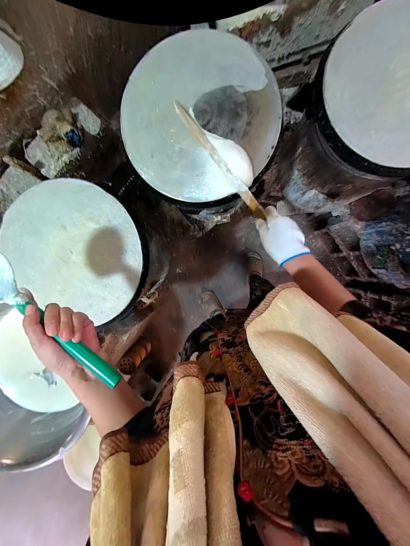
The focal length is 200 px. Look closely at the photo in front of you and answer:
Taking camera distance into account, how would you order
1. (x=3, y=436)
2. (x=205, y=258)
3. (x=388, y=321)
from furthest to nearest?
(x=205, y=258), (x=3, y=436), (x=388, y=321)

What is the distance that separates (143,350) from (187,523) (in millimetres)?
1347

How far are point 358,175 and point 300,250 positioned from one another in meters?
0.339

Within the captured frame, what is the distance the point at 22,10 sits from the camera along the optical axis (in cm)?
45.7

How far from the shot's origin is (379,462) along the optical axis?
119mm

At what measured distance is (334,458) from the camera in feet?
0.437

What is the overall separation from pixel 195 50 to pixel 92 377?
69.9 cm

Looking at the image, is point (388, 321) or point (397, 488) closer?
point (397, 488)

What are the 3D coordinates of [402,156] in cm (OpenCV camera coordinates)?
(45.4, -26.7, 46.7)

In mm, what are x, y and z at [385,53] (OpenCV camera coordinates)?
(413, -504, 465)

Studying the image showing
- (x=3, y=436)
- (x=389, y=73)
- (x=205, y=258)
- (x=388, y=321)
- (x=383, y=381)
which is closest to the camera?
(x=383, y=381)

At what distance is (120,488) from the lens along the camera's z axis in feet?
0.522

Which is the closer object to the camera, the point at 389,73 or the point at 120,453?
the point at 120,453

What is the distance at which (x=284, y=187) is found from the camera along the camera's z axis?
2.806 ft

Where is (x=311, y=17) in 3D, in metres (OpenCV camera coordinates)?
(0.293, -0.702, 0.558)

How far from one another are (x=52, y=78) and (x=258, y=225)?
0.756m

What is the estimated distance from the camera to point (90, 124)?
0.615 metres

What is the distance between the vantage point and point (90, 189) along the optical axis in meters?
0.513

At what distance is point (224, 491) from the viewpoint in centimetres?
13.8

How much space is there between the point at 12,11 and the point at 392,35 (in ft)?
2.786

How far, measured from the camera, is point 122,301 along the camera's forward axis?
1.780 ft

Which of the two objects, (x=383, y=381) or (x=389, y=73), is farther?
(x=389, y=73)

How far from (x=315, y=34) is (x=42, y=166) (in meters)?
0.921
